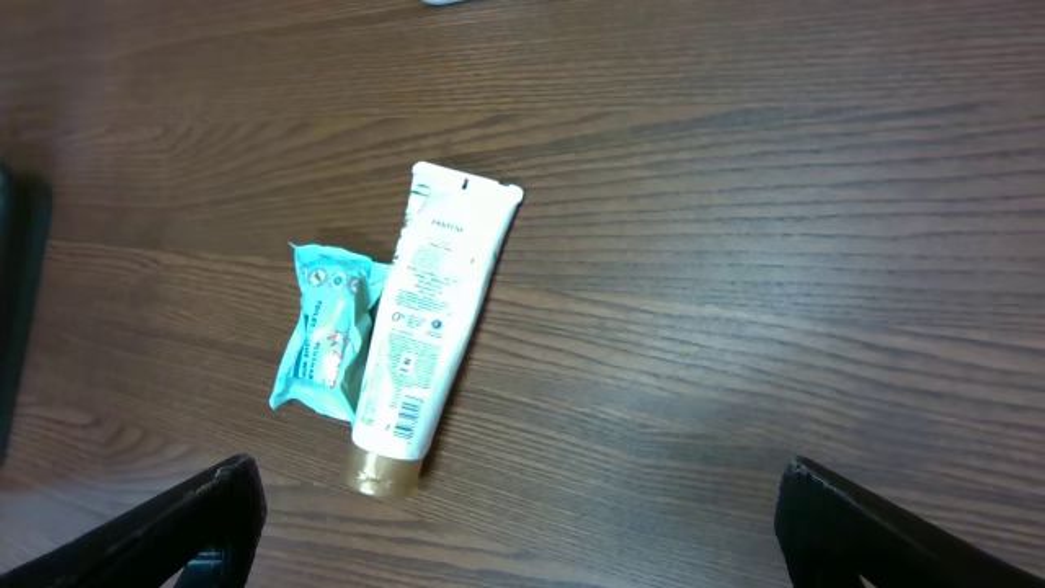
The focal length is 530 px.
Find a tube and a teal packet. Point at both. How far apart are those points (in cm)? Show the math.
Tube: at (462, 206), depth ~ 34.9 cm
Teal packet: at (343, 276), depth ~ 37.1 cm
Gap in the image plane ~ 9.7 cm
Depth gap = 37.1 - 34.9 = 2.2 cm
Total distance = sqrt(gap in the image plane**2 + depth gap**2) = sqrt(9.7**2 + 2.2**2) = 9.9 cm
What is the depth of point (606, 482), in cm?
31.4
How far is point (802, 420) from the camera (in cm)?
28.1
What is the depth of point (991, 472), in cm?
24.9
